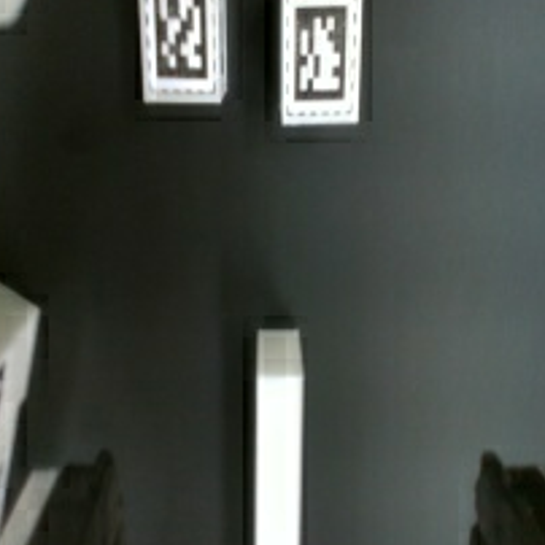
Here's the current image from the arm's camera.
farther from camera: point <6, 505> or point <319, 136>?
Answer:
point <6, 505>
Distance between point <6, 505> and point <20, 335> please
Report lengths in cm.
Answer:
7.1 centimetres
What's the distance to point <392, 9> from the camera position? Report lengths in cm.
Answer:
19.5 centimetres
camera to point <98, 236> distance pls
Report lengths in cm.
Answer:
21.0 centimetres
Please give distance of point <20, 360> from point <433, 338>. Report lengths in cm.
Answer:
20.7 centimetres
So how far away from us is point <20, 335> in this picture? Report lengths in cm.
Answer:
20.1 centimetres
